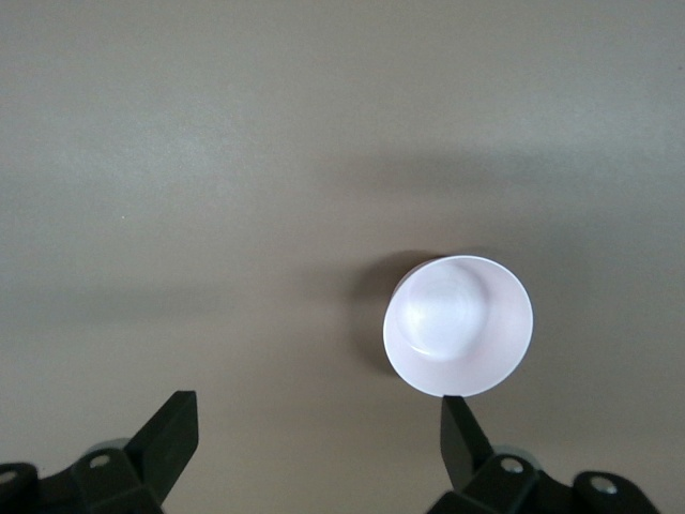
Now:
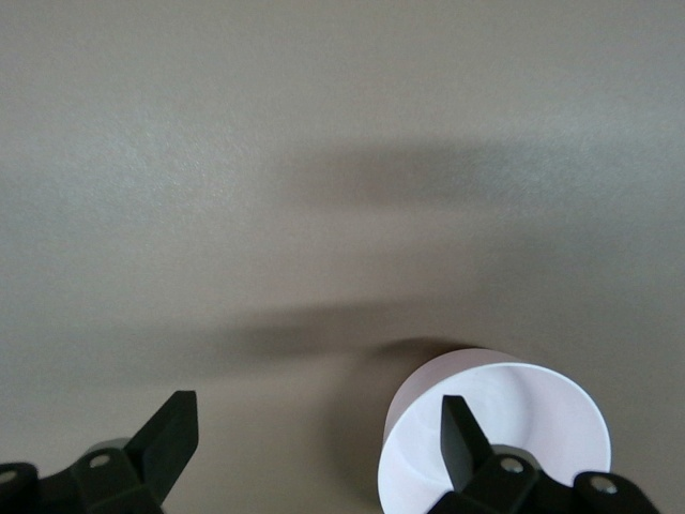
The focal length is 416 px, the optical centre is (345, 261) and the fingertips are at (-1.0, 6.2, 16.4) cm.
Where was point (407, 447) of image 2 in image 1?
[401, 324]
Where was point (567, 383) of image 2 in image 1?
[502, 269]
